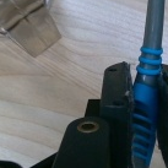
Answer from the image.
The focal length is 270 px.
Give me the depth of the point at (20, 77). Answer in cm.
19.0 cm
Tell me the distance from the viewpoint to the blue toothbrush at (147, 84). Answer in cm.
9.2 cm
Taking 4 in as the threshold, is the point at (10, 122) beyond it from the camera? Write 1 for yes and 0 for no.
1
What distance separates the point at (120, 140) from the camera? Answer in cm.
8.0 cm
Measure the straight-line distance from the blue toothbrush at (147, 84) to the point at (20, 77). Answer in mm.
118 mm
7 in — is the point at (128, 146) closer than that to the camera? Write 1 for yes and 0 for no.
1
